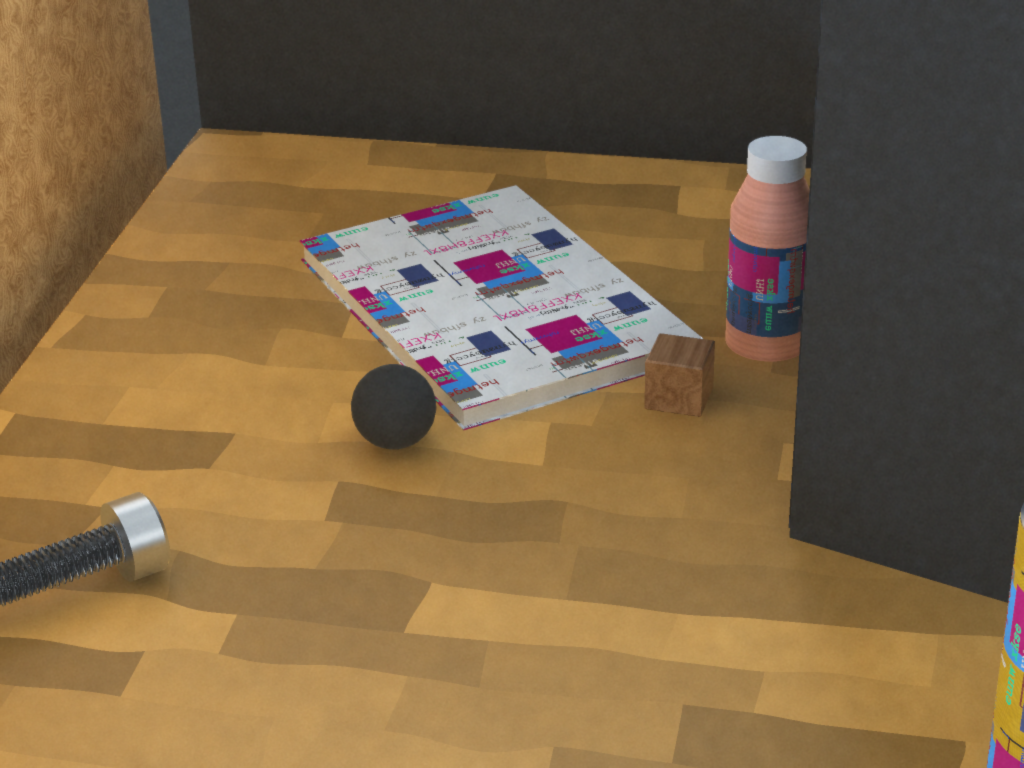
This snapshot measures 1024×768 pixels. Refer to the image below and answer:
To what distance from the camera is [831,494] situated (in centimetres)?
96.3

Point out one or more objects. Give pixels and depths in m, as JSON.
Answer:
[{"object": "block", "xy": [679, 374], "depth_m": 1.067}, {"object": "ball", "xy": [393, 406], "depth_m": 1.030}]

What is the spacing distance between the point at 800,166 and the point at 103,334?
0.392m

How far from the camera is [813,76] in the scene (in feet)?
4.342

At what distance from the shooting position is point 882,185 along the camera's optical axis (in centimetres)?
87.3

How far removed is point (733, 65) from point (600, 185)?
0.118m

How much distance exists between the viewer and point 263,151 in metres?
1.357

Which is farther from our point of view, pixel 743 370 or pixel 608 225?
pixel 608 225

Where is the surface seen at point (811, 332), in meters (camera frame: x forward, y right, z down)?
(0.926, 0.132, -0.023)

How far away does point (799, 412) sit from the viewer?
0.950m

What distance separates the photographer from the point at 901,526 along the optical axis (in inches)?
37.45

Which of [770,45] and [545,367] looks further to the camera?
[770,45]

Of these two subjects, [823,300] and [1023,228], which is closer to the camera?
[1023,228]

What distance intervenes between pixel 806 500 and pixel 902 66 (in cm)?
22.4

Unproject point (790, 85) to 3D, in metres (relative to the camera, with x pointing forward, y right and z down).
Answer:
(1.330, 0.176, -0.189)

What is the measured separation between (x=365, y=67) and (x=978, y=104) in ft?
2.042

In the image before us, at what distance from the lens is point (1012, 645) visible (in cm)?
79.4

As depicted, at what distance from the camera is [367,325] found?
3.811ft
